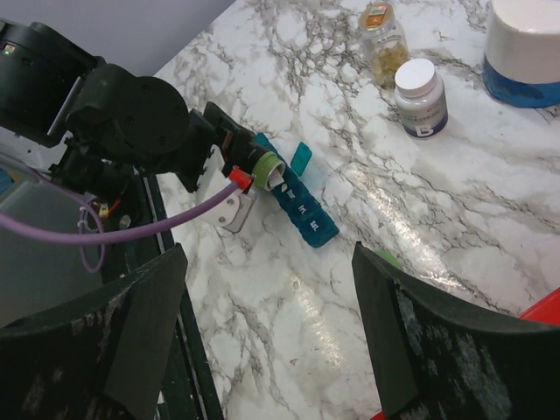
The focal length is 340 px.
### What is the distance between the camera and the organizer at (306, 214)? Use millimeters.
approximately 417 mm

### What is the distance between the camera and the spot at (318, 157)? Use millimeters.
approximately 472 mm

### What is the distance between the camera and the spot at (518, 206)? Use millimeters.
approximately 334 mm

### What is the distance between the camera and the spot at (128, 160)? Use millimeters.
approximately 306 mm

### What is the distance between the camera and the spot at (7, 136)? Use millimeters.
approximately 464 mm

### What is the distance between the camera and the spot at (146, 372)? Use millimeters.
approximately 105 mm

